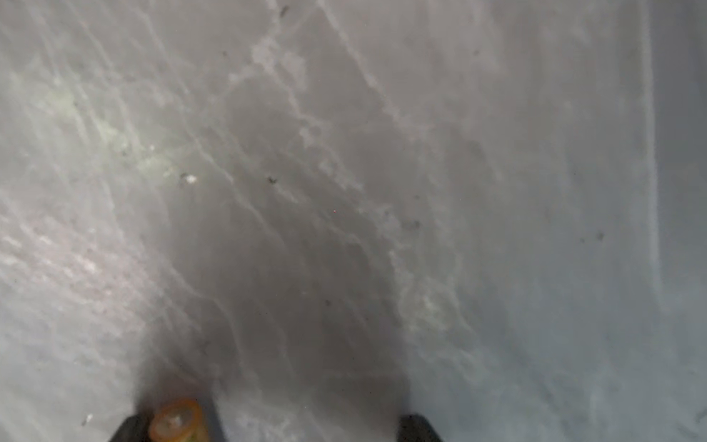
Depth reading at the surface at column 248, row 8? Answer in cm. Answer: 7.2 cm
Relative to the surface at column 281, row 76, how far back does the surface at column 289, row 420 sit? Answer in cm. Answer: 2.5 cm
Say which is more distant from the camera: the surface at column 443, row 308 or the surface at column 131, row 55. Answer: the surface at column 443, row 308
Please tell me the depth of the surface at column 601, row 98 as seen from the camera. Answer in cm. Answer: 8.7 cm
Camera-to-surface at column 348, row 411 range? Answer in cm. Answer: 10.3 cm
